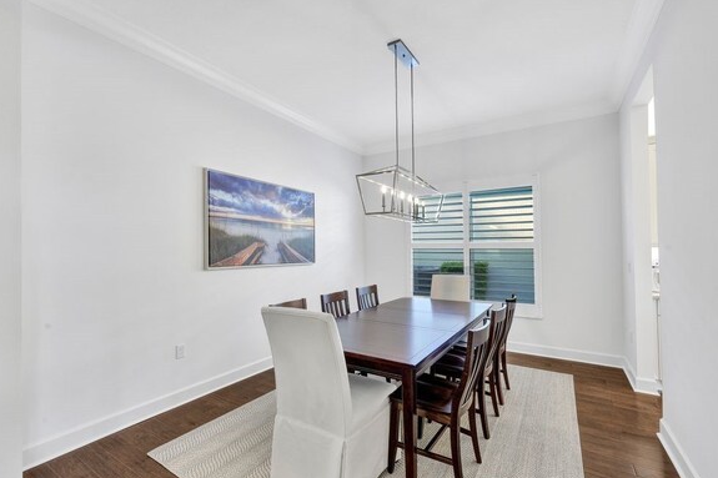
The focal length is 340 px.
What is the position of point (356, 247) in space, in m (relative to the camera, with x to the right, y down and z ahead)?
(-0.04, 0.14, 5.04)

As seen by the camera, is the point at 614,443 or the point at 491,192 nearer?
the point at 614,443

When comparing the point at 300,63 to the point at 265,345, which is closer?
the point at 300,63

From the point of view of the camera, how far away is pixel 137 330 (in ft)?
8.17

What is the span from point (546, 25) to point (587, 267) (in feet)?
8.20

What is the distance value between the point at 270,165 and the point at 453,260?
2599mm

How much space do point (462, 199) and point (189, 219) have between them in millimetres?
3219

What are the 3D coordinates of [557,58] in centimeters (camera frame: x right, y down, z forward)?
(166, -151, 286)

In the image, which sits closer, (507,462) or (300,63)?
(507,462)

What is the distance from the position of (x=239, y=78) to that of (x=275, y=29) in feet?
2.78

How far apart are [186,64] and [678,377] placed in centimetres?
403

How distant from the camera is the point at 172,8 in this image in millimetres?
2270

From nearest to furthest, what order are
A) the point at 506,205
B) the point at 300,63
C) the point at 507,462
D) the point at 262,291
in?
the point at 507,462, the point at 300,63, the point at 262,291, the point at 506,205

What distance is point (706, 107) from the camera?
150 cm

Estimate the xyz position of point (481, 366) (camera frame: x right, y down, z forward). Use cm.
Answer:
(67, 70, 183)

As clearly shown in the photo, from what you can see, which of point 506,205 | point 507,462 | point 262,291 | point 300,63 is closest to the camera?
point 507,462

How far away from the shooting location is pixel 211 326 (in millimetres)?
2998

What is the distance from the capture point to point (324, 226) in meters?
4.40

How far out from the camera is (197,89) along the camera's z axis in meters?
2.97

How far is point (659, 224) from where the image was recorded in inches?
85.2

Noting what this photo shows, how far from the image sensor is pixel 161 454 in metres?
2.04

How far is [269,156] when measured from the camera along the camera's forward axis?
363 centimetres

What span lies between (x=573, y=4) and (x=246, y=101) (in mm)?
2768
